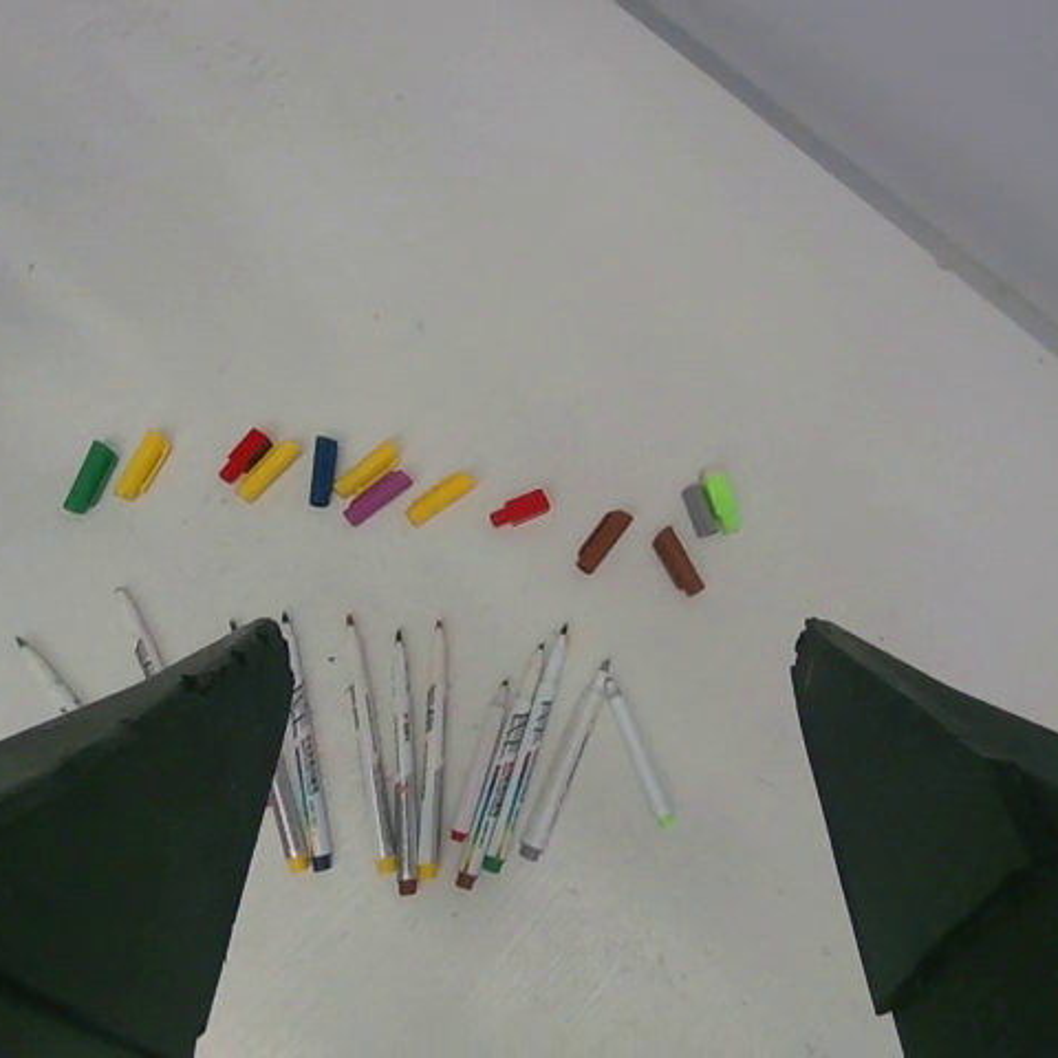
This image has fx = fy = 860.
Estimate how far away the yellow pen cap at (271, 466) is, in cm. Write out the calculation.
Physical span ≈ 4.4 cm
Opposite edges: (241, 497), (297, 440)
Span in pixels = sqrt((297 - 241)^2 + (497 - 440)^2) = 80 px
Depth = focal length * physical span / span in pixels = 860 * 4.4 / 80 = 47.3 cm
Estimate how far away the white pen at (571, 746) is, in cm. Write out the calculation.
Physical span ≈ 10.8 cm
Opposite edges: (528, 857), (603, 664)
Span in pixels = sqrt((603 - 528)^2 + (857 - 664)^2) = 207 px
Depth = focal length * physical span / span in pixels = 860 * 10.8 / 207 = 44.9 cm
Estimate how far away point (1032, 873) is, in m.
0.077
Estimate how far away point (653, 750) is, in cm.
46.7
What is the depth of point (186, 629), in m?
0.462
